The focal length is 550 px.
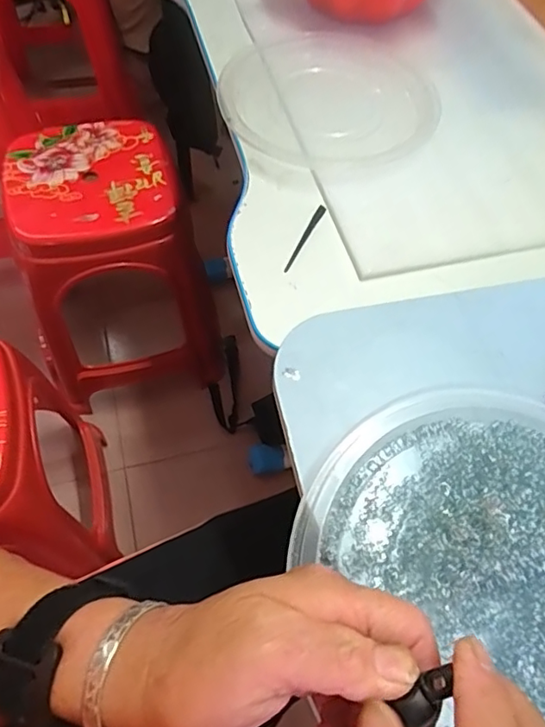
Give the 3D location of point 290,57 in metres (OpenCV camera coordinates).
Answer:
(0.020, -0.349, 0.627)

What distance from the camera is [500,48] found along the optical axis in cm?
65.8

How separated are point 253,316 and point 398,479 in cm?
20.6

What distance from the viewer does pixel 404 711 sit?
19.0 centimetres

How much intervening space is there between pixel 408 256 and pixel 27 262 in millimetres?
589

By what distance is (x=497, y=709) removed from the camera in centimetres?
17.2

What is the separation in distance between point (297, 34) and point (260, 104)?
11.8 cm

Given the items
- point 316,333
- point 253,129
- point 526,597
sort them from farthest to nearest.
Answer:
1. point 253,129
2. point 316,333
3. point 526,597

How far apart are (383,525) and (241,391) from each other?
2.698 feet

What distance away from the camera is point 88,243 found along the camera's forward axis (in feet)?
2.625

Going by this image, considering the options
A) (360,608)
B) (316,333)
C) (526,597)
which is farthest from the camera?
(316,333)

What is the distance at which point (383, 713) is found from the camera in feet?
0.596

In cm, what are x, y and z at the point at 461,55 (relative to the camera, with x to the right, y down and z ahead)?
(22.2, -36.1, 64.5)

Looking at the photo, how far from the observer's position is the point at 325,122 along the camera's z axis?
1.906ft

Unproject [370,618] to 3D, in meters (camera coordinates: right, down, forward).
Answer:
(0.036, 0.095, 0.204)

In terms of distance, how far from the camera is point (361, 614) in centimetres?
20.4

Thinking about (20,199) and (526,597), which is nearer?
(526,597)

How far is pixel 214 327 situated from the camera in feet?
3.538

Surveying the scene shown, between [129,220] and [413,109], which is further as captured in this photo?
[129,220]

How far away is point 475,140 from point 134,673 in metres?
0.580

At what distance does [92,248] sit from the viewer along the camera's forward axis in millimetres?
806

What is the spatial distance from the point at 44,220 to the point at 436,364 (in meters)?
0.673

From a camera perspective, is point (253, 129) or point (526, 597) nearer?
point (526, 597)
